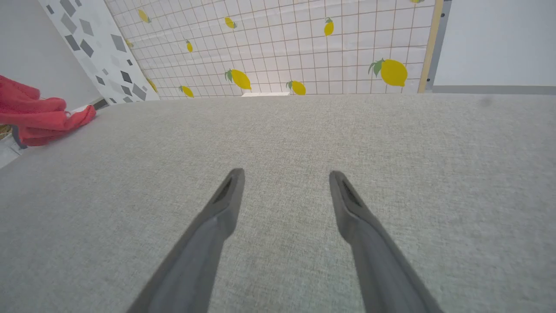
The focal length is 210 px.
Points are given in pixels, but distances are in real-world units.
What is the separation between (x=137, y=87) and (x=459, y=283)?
1.46 metres

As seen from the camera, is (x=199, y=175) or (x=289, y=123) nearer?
(x=199, y=175)

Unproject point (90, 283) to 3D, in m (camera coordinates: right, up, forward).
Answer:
(-0.132, -0.090, 0.145)

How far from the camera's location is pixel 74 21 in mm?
1020

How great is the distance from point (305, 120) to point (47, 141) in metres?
0.48

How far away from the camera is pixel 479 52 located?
699 mm

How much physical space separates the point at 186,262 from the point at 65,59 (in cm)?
206.3

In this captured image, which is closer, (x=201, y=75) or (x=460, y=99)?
(x=460, y=99)

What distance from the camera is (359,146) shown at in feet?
0.65

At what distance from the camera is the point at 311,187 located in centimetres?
17.0

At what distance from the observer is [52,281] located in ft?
0.50

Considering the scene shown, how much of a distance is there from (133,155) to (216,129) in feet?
0.35

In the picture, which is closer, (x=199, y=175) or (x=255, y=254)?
(x=255, y=254)

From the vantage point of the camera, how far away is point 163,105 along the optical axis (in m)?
0.41

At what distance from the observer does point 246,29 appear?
2.501ft

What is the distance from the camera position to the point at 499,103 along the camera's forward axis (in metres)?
0.22

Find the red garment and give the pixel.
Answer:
(38, 115)

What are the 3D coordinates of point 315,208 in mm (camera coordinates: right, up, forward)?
(27, -38, 155)
